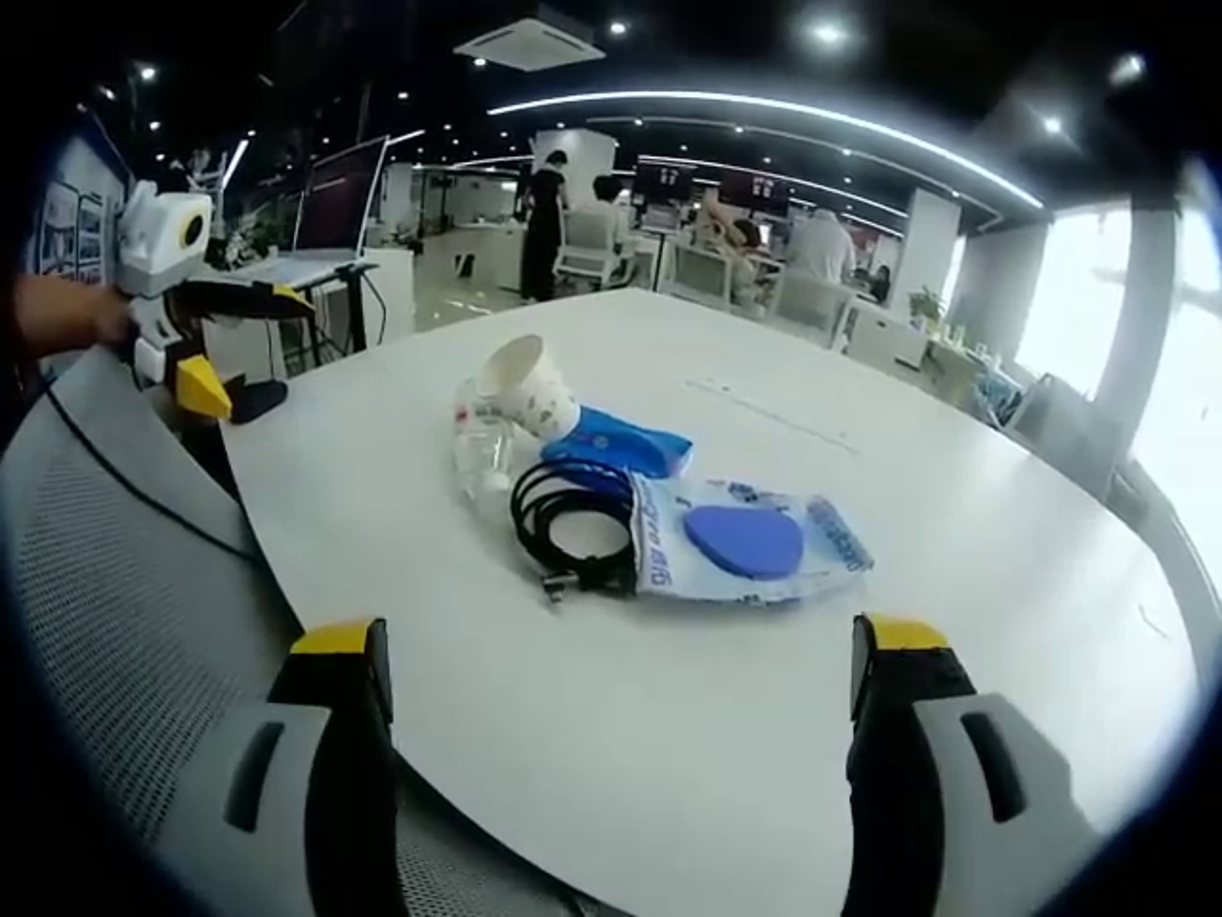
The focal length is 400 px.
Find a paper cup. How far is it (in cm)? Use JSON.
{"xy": [520, 381], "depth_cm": 31.3}
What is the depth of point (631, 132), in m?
4.73
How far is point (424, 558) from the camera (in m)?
0.27
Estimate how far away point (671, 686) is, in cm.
21.0
